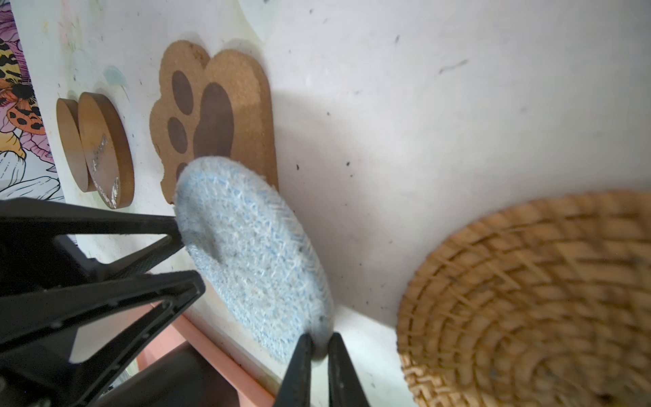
Seen from the camera, the surface at x=342, y=132 lies at a depth of 4 inches.
Seen from the camera, the surface at x=88, y=55 lies at a depth of 9 inches.
Seen from the camera, the surface at x=439, y=106 lies at a depth of 3 inches.
